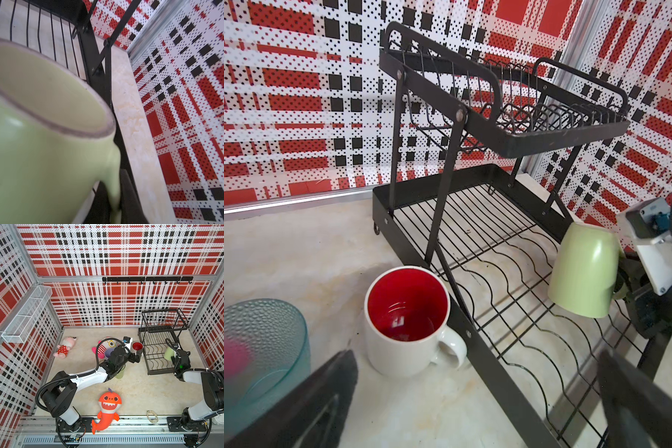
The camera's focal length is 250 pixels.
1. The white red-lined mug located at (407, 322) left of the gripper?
Yes.
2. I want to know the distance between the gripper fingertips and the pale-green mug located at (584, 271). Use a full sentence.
The gap between the jaw tips and the pale-green mug located at (584, 271) is about 0.262 metres.
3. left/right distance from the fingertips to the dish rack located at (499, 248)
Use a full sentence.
Laterally, the dish rack located at (499, 248) lies away from the gripper tips by 0.047 metres right.
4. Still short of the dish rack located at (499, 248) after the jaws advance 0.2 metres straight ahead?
Yes.
